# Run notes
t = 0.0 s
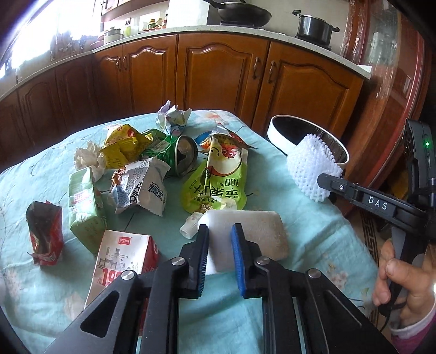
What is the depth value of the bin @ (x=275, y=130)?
31.5 cm.

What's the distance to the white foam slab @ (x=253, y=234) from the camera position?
13.7 cm.

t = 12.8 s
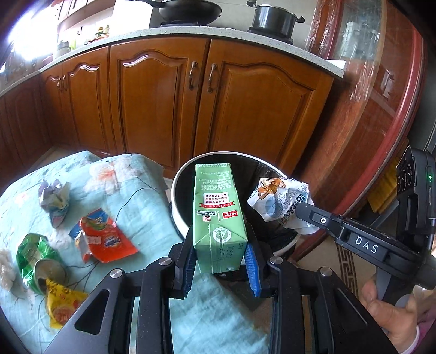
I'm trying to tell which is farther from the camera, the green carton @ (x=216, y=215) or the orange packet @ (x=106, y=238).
The orange packet.

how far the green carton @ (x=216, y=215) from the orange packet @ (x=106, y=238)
14.1 cm.

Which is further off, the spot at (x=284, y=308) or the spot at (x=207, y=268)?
The spot at (x=207, y=268).

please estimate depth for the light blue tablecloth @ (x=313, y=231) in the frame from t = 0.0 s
18.2 cm.

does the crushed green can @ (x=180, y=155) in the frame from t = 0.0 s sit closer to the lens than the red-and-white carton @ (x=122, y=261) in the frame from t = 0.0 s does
No.

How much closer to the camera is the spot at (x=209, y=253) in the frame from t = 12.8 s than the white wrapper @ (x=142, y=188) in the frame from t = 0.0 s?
4.2 cm.

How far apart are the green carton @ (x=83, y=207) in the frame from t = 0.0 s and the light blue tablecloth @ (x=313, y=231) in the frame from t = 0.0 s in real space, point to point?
25.2 cm.

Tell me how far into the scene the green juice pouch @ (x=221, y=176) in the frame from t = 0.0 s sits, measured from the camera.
19.7 cm.

